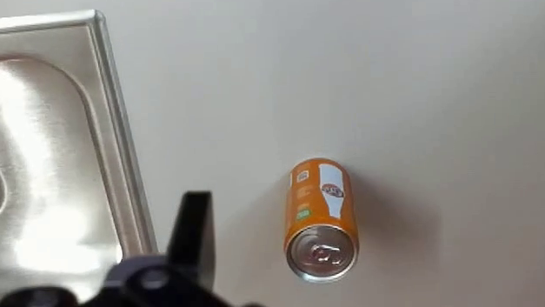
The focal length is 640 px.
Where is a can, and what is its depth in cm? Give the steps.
Position in the image: (322, 236)
Endpoints: (285, 220), (355, 220)
Size in pixels = 355 − 285 = 70 px
Physical size ≈ 5.3 cm
Depth = focal length × physical size / size in pixels = 640 × 5.3 / 70 = 48.5 cm
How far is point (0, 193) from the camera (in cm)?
63.4
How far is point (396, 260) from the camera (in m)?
0.596
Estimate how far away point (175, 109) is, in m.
0.538
